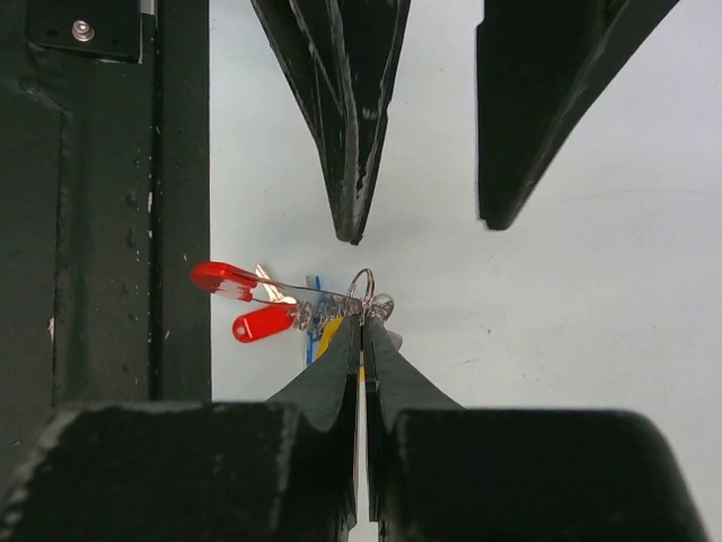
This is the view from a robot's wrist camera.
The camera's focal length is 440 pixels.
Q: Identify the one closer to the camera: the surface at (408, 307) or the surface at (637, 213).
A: The surface at (408, 307)
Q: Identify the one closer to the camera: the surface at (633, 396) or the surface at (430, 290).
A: The surface at (430, 290)
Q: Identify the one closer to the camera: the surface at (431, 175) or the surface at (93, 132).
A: The surface at (93, 132)
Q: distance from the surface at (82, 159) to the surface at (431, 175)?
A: 0.285m
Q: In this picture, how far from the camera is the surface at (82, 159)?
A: 0.318m
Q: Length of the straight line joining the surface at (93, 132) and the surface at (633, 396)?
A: 0.560m
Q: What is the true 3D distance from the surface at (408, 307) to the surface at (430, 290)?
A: 0.027m
